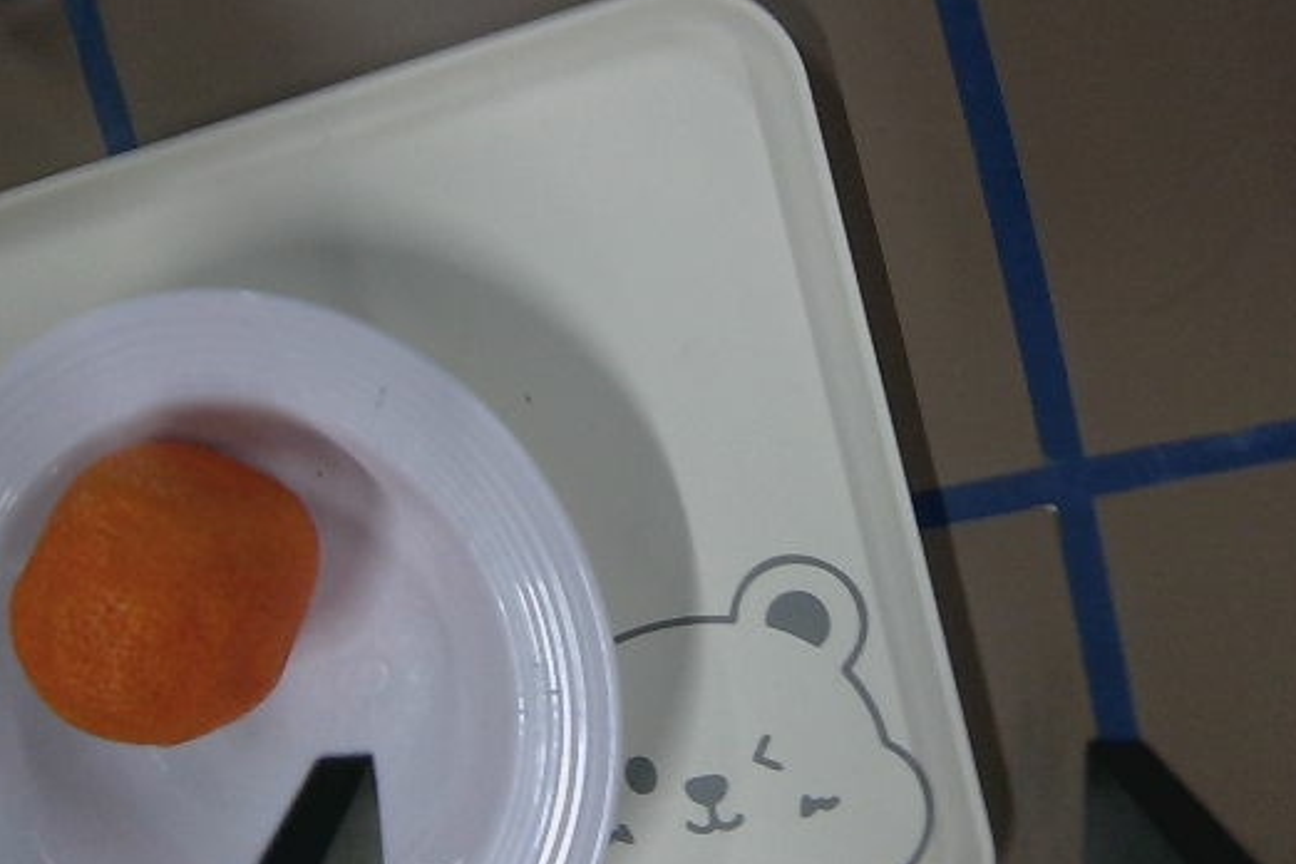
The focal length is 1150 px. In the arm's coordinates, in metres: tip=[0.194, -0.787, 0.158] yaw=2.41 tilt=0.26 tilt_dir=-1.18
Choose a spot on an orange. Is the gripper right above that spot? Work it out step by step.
Orange: pixel (162, 594)
Spot straight below the gripper: (814, 588)
Gap right in the picture ≈ -0.144 m
Gap up in the picture ≈ 0.008 m
Picture right, in the arm's axes = (cos(yaw), sin(yaw)) = (cos(2.41), sin(2.41)) = (-0.744, 0.668)
Picture up, in the arm's axes = (-sin(yaw), cos(yaw)) = (-0.668, -0.744)
Move = gap right × picture right + gap up × picture up = -0.144 × (-0.744, 0.668) + 0.008 × (-0.668, -0.744) = (0.102, -0.102) m
New position = tip + move = (0.194, -0.787) + (0.102, -0.102) = (0.296, -0.889) m
Length of the move = √(0.102² + (-0.102)²) = 0.144 m
Lined up (within 0.02 m)? 0.144 ≥ 0.02, so no
